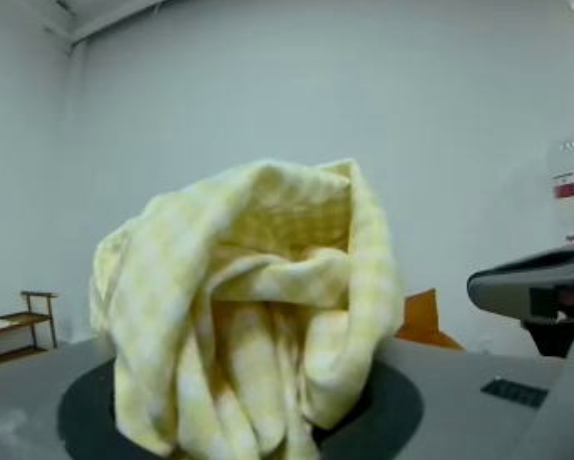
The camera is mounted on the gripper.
Give me the range from the camera to point column 280, row 71.

Approximately 1.176 m

Depth of point column 226, row 94 from the viewer?

Approximately 1.187 m

Please verify whether the lens is less than 2 m from point column 245, row 91.

Yes

From this vantage point, how far off is point column 49, row 89?

Approximately 1.032 m

Checking: how far is point column 146, row 81 from my camera right now?

Approximately 1.200 m

Camera-to-point column 461, row 183 range?

Approximately 1.149 m

Compute the norm of the vector from point column 461, row 183 to point column 226, row 94.

Approximately 1.265 m

